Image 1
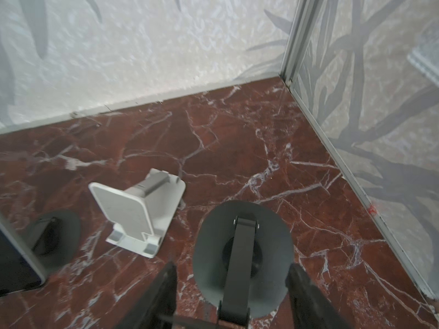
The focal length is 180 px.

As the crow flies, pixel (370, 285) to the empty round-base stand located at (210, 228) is 238 mm.
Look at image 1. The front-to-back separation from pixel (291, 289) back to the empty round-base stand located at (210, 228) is 87 mm.
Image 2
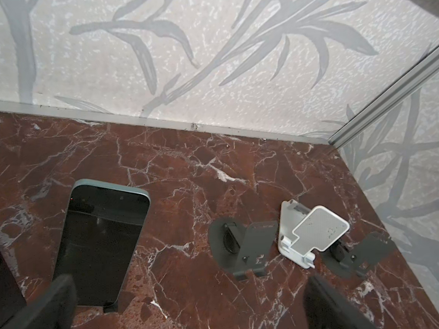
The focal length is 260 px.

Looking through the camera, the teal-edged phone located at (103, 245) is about 244 mm away.
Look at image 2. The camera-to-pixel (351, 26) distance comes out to 502 mm.
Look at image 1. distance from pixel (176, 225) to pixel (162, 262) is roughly 47 mm
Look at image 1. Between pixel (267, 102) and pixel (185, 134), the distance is 185 mm.
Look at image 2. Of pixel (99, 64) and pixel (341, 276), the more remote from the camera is pixel (341, 276).
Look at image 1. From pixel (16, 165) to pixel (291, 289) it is 449 mm.
